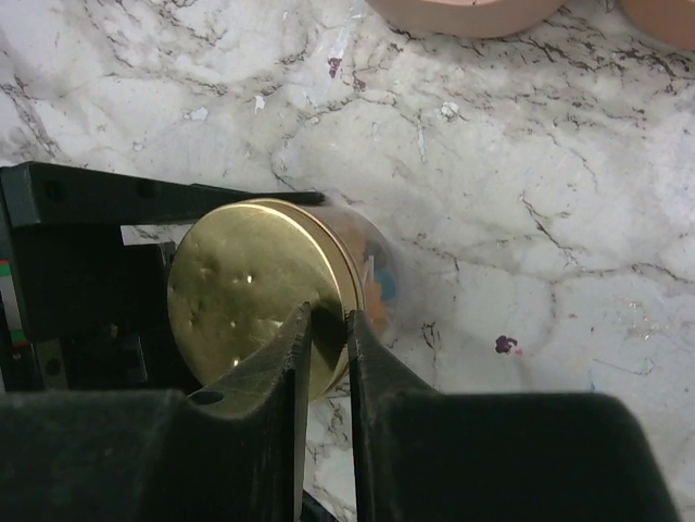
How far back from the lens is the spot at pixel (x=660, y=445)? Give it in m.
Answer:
0.168
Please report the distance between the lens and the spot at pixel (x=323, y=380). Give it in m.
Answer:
0.151
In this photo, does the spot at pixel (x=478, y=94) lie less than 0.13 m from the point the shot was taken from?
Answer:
nope
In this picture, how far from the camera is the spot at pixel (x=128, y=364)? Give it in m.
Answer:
0.190
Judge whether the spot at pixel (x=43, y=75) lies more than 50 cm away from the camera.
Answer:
nope
